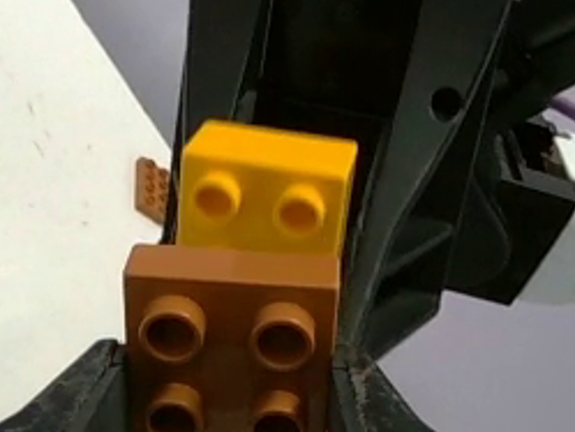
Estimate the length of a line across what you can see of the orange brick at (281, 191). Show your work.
True span ~ 2.9 cm
Edges: (182, 179), (347, 200)
Span in the image = sqrt((347 - 182)**2 + (200 - 179)**2) = 166 px
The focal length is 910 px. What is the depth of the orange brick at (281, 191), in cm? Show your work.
Depth = focal length * true span / span in the image = 910 * 2.9 / 166 = 15.9 cm
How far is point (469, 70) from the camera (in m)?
0.215
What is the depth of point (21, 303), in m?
0.602
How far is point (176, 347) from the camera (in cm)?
14.0
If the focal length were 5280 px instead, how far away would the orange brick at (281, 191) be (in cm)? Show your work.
Depth = focal length * true span / span in the image = 5280 * 2.9 / 166 = 92.2 cm
